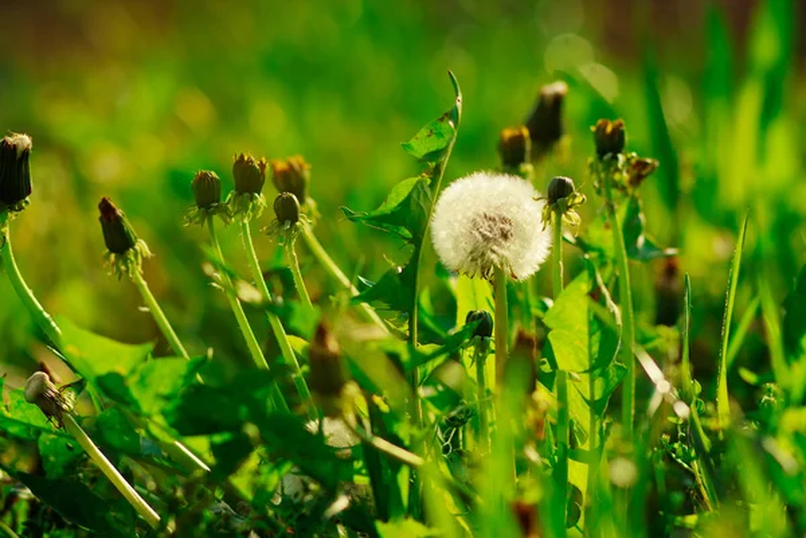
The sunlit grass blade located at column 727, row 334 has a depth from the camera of 59.7 centimeters.
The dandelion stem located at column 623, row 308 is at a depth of 60.2 centimeters.
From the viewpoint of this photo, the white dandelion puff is 59.3 centimeters away.
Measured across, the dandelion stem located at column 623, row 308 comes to 0.4 centimeters.
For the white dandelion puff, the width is 4.5 centimeters.
